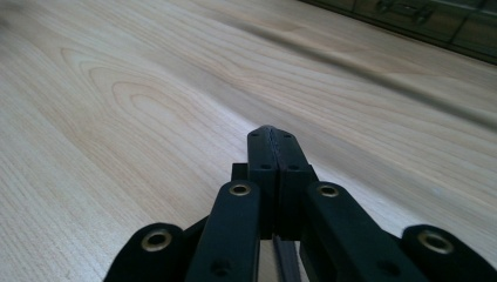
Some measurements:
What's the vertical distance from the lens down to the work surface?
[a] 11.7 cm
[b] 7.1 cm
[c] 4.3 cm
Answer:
a
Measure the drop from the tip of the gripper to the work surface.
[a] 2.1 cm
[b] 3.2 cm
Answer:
a
